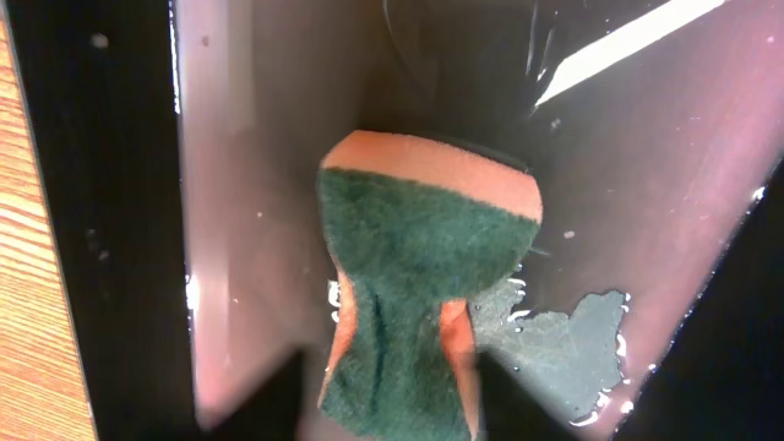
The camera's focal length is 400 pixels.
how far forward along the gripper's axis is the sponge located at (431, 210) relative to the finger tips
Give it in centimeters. 1.4 centimeters
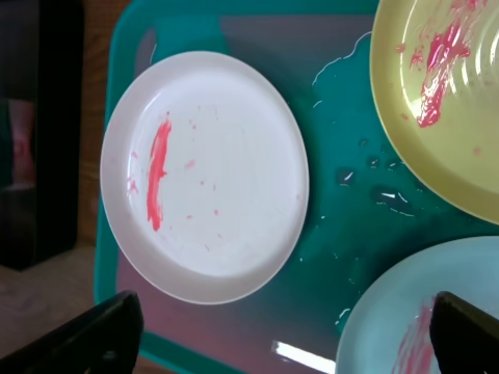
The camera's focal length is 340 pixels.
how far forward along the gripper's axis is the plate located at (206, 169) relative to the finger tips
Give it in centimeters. 17.5 centimeters
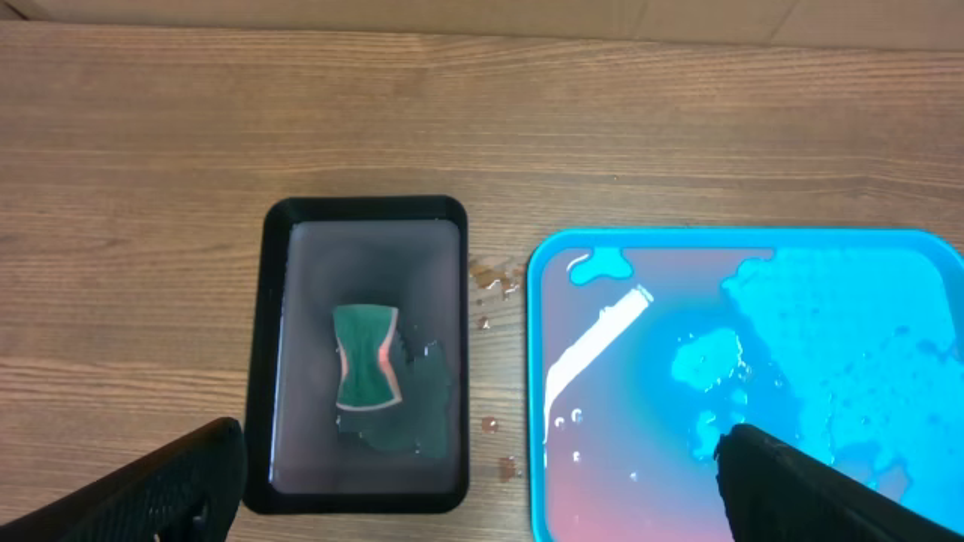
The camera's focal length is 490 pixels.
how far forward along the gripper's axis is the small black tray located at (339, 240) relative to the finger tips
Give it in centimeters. 37.5 centimeters
